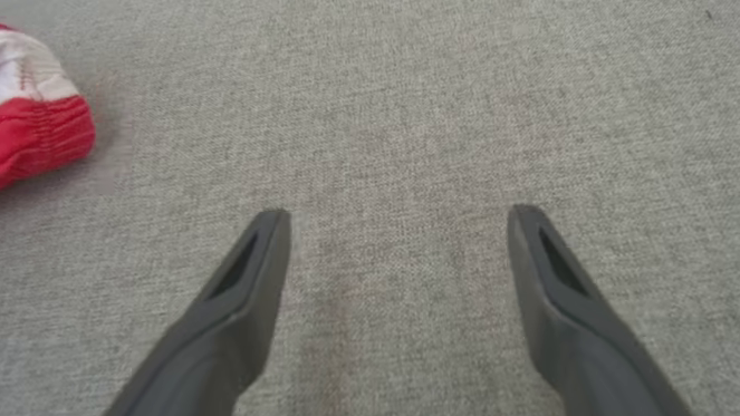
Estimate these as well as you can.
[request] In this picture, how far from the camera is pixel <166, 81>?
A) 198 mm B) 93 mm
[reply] A
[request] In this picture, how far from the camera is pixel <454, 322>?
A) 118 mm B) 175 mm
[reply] A
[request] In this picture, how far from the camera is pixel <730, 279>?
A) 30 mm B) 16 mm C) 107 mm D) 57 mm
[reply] C
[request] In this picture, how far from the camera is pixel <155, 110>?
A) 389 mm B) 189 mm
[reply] B
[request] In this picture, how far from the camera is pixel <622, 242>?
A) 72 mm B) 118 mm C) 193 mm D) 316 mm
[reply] B
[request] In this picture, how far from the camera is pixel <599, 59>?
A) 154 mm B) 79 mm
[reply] A
